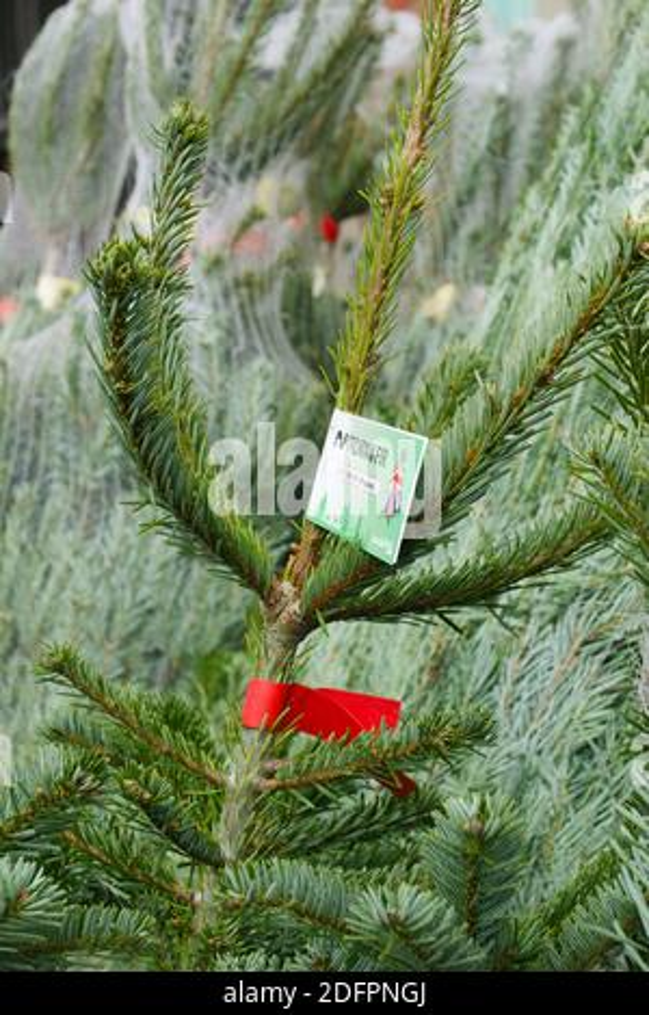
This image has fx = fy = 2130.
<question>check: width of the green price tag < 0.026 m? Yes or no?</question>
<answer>no</answer>
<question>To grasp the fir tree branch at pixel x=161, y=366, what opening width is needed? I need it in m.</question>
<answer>about 0.05 m</answer>
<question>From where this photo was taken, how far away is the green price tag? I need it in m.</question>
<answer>about 1.22 m</answer>
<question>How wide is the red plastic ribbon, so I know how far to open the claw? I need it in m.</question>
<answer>about 0.03 m</answer>
